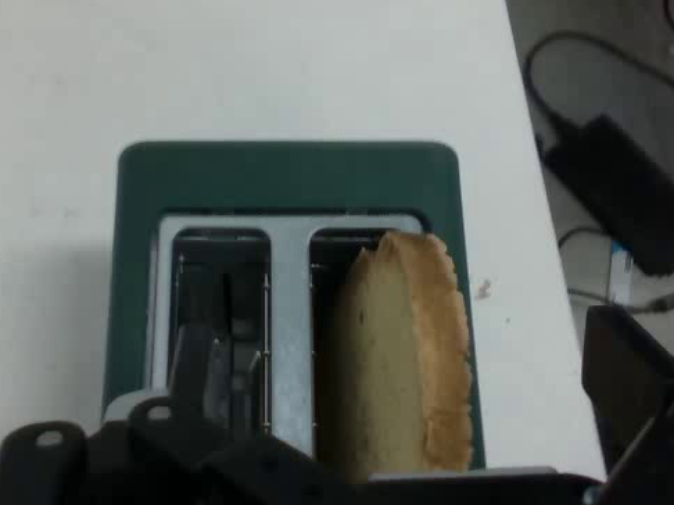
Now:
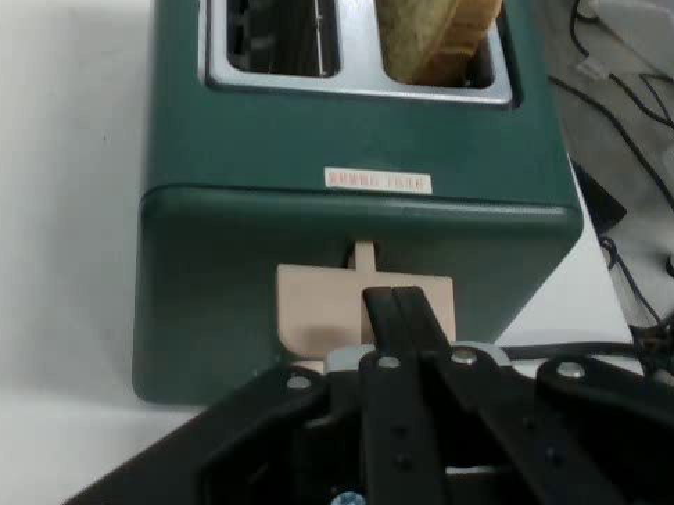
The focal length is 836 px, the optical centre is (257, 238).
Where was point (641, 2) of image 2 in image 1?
out of view
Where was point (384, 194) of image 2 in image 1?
out of view
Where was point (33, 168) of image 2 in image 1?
hidden
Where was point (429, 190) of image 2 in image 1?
out of view
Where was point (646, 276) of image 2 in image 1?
out of view
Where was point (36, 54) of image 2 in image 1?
[40, 310]
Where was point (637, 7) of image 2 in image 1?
out of view
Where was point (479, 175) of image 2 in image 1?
out of view
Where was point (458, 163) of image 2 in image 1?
out of view
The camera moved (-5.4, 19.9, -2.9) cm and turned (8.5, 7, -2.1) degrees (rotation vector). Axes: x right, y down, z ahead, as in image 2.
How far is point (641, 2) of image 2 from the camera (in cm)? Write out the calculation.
In image 1: out of view, so can't triangulate
Depth by eye ≈ 124.5 cm
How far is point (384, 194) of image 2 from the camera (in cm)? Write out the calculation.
In image 1: out of view, so can't triangulate
Depth by eye ≈ 23.3 cm
